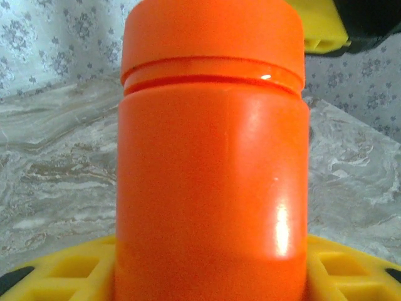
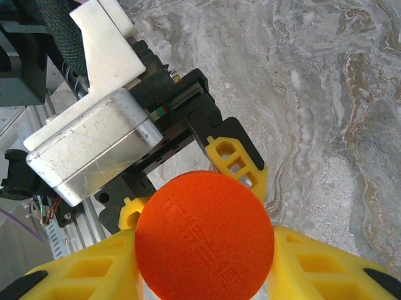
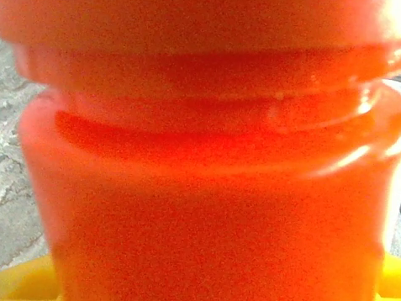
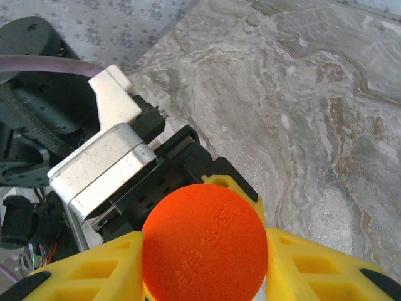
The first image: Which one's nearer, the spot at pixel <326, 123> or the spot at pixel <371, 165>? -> The spot at pixel <371, 165>.
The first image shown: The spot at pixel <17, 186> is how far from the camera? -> 33.0 centimeters.
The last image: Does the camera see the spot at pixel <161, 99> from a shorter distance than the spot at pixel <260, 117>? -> No.
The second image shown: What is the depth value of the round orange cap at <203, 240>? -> 8.2 centimeters.
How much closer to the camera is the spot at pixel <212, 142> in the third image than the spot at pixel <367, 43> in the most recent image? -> 38.2 centimeters.
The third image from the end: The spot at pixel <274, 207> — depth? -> 35.9 centimeters.
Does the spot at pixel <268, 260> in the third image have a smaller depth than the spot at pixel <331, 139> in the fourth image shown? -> Yes.
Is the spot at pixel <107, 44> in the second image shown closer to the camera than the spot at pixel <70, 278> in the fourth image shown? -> No.
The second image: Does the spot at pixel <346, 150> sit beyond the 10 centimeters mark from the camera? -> Yes.
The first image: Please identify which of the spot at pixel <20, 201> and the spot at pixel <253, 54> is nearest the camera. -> The spot at pixel <253, 54>.
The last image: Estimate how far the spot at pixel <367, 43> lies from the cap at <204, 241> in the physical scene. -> 50.7 centimeters.
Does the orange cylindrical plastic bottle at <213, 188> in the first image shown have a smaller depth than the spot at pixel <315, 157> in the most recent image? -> Yes.
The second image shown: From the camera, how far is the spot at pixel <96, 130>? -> 8.0 centimeters.
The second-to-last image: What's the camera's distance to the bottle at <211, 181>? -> 4.7 centimeters.
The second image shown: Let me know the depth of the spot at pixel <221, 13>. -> 48.0 centimeters.
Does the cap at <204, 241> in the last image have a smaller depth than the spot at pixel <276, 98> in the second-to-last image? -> No.
